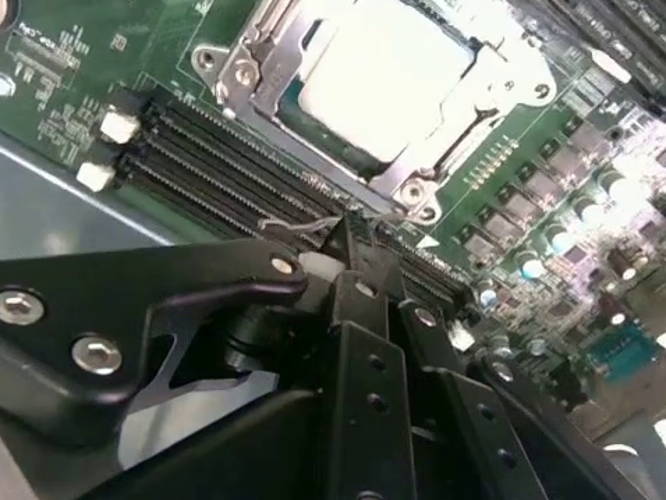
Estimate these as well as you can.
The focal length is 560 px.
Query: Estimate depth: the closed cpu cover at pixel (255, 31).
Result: Approximately 16.9 cm
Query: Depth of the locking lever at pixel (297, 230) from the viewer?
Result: Approximately 20.7 cm
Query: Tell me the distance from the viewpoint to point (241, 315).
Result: Approximately 10.4 cm
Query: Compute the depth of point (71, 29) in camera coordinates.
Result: Approximately 17.5 cm
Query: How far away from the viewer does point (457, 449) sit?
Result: Approximately 8.4 cm
